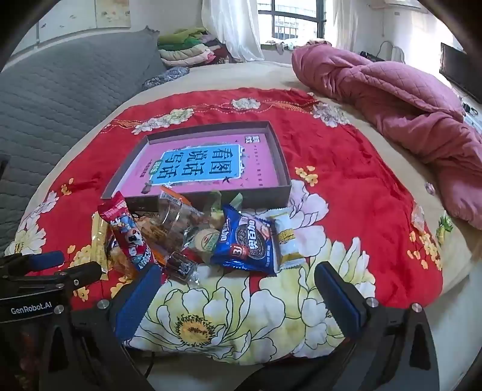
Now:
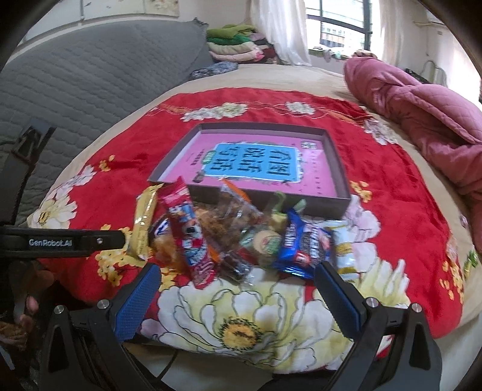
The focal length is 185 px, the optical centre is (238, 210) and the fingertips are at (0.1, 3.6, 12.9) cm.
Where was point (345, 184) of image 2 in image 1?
[286, 172]
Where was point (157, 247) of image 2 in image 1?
[113, 259]
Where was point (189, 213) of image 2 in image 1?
[128, 223]
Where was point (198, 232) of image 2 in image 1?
[140, 239]
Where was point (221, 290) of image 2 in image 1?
[171, 291]
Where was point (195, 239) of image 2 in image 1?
[138, 246]
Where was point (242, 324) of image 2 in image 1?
[194, 321]
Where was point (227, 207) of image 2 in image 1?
[165, 212]
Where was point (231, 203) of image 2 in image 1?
[168, 208]
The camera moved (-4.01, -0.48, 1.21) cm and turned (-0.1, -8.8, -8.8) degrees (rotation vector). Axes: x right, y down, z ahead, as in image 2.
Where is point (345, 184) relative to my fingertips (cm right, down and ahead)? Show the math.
Match in image 1: (286, 172)
Lens distortion: too large to triangulate
Estimated depth ≈ 24.0 cm
Right of the camera ≈ 15.8 cm
Down from the camera ≈ -3.9 cm
From the fingertips = (right, down, depth) − fingertips = (15.8, -3.9, 24.0) − (0.1, 3.6, 12.9) = (15.7, -7.5, 11.1) cm
Between the fingers? no
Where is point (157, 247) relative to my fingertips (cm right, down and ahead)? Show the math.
Match in image 1: (113, 259)
Lens distortion: too large to triangulate
Estimated depth ≈ 20.4 cm
Right of the camera ≈ -9.8 cm
Down from the camera ≈ 4.5 cm
From the fingertips = (right, down, depth) − fingertips = (-9.8, 4.5, 20.4) − (0.1, 3.6, 12.9) = (-9.9, 0.9, 7.5) cm
Between the fingers? no
